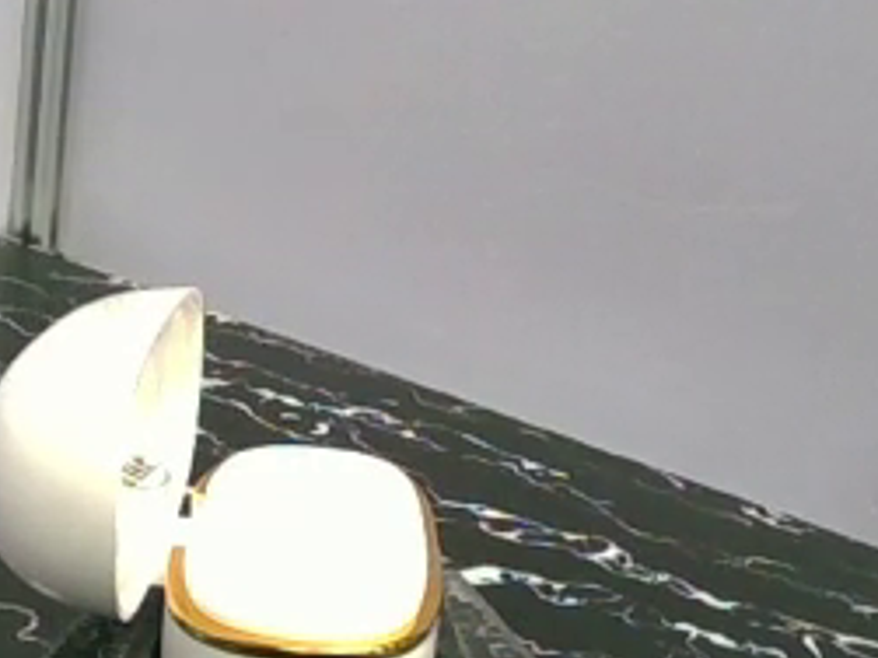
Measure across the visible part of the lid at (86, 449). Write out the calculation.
Actual size ≈ 3.0 cm
Endpoints: (67, 604), (105, 298)
Size in pixels = √((105 − 67)² + (604 − 298)²) = 308 px
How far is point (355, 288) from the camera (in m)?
0.924
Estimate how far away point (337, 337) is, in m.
0.902
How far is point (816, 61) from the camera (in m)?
0.747
